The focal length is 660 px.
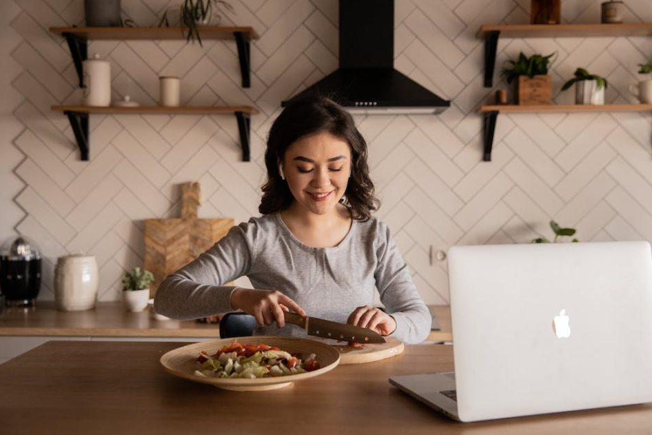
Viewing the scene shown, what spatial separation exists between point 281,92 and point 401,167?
2.08 feet

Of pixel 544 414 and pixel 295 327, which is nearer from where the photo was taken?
pixel 544 414

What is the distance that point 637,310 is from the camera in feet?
3.42

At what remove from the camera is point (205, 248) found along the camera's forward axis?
2.94 metres

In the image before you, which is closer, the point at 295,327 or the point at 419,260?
the point at 295,327

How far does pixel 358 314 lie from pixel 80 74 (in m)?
2.11

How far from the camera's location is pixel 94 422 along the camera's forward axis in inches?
38.3

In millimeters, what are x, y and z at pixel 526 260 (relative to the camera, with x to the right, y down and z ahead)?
(307, 65, 1002)

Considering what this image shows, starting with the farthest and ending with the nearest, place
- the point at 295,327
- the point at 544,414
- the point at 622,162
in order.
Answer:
the point at 622,162 > the point at 295,327 > the point at 544,414

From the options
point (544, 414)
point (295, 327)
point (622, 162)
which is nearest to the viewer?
point (544, 414)

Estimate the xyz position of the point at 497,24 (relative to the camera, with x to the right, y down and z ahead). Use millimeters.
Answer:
(749, -840, 2853)

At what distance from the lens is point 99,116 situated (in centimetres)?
299

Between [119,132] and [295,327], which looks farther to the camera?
[119,132]

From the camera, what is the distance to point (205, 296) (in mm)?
1569

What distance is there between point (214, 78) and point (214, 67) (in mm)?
50

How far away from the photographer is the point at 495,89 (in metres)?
2.90

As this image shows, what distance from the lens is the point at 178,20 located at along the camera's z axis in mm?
2917

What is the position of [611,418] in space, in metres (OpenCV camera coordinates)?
(0.44, 0.31, 1.01)

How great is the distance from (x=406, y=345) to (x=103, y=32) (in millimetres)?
2034

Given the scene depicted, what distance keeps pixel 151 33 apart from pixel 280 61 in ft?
1.84

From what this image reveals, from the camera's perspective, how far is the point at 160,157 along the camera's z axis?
2983mm

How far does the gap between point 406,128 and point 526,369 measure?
2.04 m

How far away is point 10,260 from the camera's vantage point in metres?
2.82
